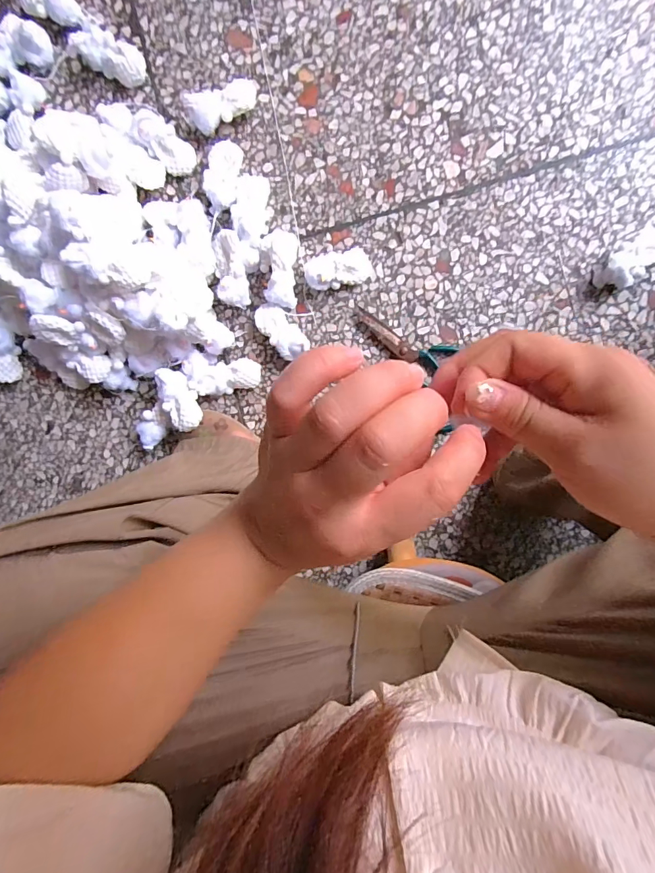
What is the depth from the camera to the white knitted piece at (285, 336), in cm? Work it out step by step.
Edges: (260, 306), (300, 354)
True span parallel to the image plane: about 8.7 cm
Span in pixels = sqrt((300 - 260)^2 + (354 - 306)^2) = 62 px
Focal length: about 410 px
Depth = focal length * true span / span in pixels = 410 * 8.7 / 62 = 57.5 cm
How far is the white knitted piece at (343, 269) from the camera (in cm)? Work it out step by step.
Edges: (304, 278), (372, 264)
True span parallel to the image plane: about 9.2 cm
Span in pixels = sqrt((372 - 304)^2 + (278 - 264)^2) = 69 px
Depth = focal length * true span / span in pixels = 410 * 9.2 / 69 = 54.7 cm
